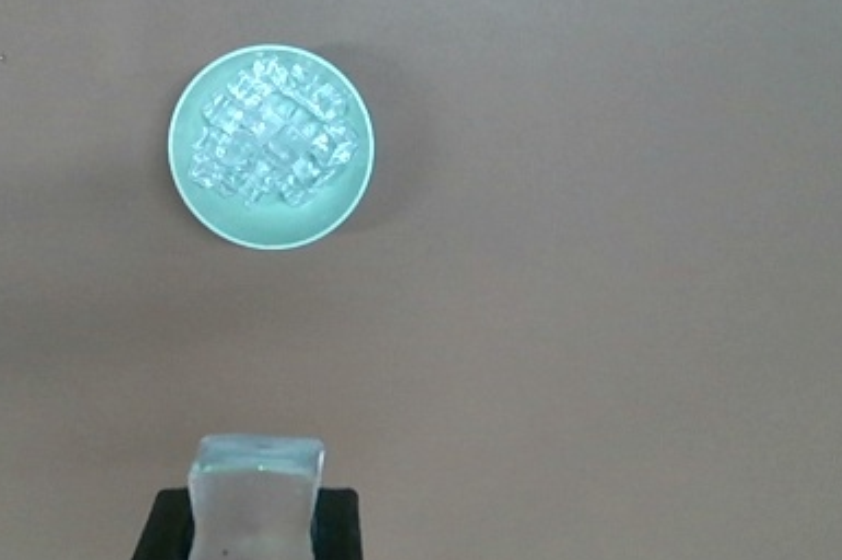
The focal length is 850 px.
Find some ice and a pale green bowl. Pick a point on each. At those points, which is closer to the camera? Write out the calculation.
Ice: at (254, 484), depth: about 15.4 cm
Pale green bowl: at (270, 224), depth: about 57.8 cm
Comparison: 15.4 < 57.8
Answer: ice
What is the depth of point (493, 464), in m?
0.65
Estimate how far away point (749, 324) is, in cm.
61.9
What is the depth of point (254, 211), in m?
0.58
